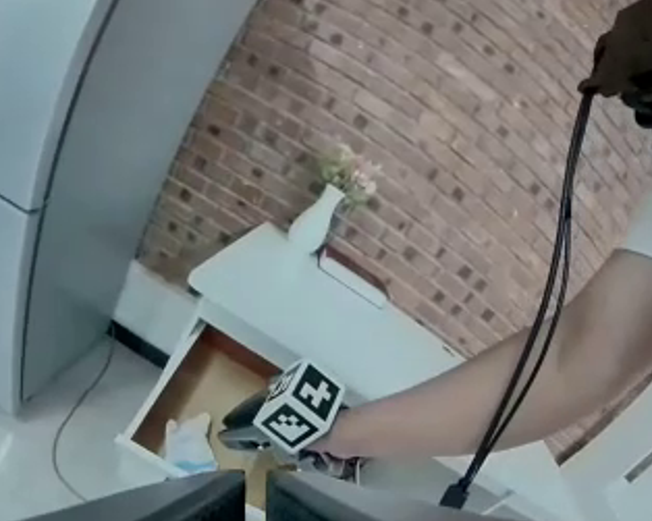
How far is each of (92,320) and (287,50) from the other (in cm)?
114.0

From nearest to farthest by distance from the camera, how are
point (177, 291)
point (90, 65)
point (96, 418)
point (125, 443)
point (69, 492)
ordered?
point (125, 443) → point (90, 65) → point (69, 492) → point (96, 418) → point (177, 291)

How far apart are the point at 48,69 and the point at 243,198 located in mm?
730

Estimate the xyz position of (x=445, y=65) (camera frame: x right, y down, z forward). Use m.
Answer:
(0.394, -0.630, 0.960)

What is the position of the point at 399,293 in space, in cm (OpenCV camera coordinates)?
(27.0, 11.7, 115.2)

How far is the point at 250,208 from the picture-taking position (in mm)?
1066

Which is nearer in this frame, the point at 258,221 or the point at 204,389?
the point at 204,389

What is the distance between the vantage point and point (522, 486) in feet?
2.096

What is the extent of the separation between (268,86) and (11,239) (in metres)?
0.851

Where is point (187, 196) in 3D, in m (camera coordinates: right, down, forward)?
(-0.478, -0.241, 1.049)

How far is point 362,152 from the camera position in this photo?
1.029 meters

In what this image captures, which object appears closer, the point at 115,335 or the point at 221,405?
the point at 221,405

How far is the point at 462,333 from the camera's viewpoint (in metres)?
1.197

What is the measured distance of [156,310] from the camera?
1.121m

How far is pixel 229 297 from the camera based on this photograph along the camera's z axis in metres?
0.481

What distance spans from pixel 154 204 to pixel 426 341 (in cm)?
107.9

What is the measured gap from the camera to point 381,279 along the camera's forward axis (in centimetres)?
113.7

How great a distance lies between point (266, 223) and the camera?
1.045 meters

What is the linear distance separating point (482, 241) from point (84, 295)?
1.337 m

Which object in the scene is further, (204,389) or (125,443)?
(204,389)

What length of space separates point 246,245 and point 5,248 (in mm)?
522

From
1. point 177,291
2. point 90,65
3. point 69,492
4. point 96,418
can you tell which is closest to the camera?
point 90,65

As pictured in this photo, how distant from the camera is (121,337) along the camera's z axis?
114.1 cm
